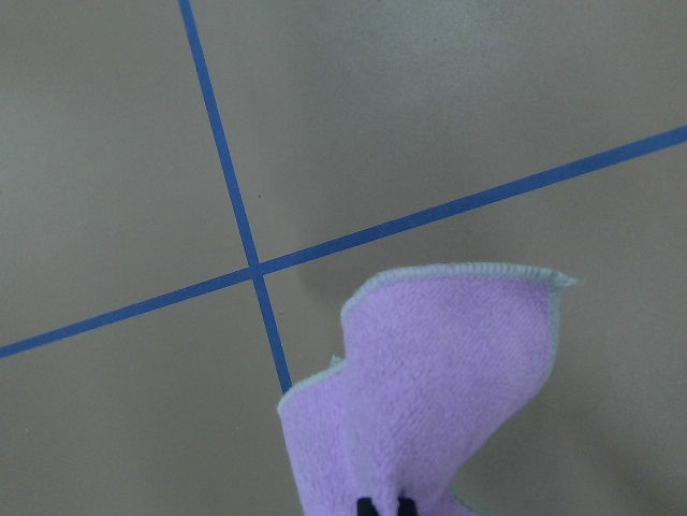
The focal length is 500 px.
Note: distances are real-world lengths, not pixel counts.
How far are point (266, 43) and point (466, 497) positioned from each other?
0.377 m

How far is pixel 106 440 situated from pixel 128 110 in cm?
29.6

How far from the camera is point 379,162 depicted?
1.226 feet

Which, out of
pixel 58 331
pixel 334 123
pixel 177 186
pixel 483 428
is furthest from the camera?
pixel 58 331

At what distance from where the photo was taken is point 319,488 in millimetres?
182

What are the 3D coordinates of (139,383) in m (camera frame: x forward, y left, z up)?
(0.437, 0.181, -0.112)

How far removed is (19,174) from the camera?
470 millimetres

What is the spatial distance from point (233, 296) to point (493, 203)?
8.55 inches

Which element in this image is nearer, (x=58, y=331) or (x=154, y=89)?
(x=154, y=89)

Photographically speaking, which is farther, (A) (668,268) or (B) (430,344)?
(A) (668,268)

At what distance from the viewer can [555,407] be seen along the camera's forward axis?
0.342m

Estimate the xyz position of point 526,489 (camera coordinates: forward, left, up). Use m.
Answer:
(0.347, -0.127, -0.163)

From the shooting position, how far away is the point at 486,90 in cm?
35.1

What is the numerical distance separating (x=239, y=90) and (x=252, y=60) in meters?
0.026

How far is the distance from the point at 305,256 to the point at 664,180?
25.4 centimetres

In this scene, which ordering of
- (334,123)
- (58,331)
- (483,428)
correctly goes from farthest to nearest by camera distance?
(58,331) → (334,123) → (483,428)

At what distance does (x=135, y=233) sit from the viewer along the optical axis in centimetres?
43.5

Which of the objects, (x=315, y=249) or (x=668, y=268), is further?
(x=315, y=249)

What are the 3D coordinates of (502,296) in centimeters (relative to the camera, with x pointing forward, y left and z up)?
(18.3, -5.8, -1.5)

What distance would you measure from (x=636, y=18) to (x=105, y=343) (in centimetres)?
48.4

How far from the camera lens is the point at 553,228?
13.44 inches

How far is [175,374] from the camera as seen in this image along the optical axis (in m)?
0.427

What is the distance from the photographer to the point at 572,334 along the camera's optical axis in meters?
0.339
